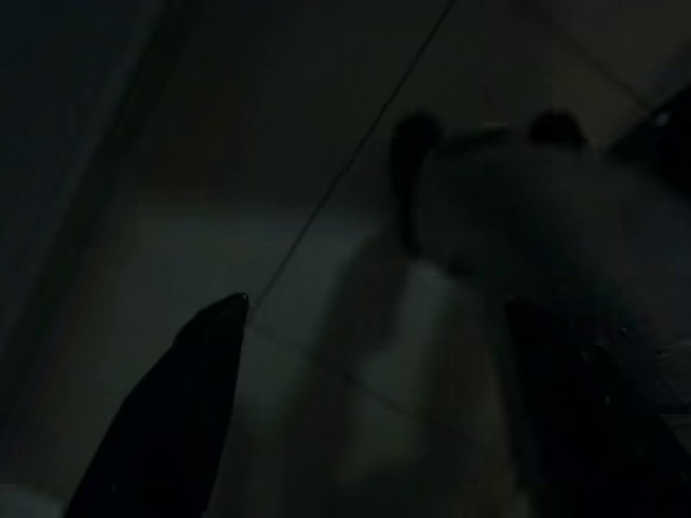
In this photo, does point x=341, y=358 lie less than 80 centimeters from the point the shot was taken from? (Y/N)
Y.

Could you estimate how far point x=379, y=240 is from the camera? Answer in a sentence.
Relative to the camera, point x=379, y=240 sits at a depth of 60.0 centimeters.

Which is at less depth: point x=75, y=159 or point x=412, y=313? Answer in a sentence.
In the depth comparison of point x=75, y=159 and point x=412, y=313, the closer one is point x=75, y=159.

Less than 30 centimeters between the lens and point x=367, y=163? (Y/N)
N.

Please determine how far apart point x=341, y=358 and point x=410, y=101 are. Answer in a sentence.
From point x=341, y=358 to point x=410, y=101 it is 37.8 centimeters.

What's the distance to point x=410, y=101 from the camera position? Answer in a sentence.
From where the picture was taken, point x=410, y=101 is about 54.1 centimeters away.

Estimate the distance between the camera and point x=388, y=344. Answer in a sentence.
Judging by eye, point x=388, y=344 is 65.4 centimeters from the camera.

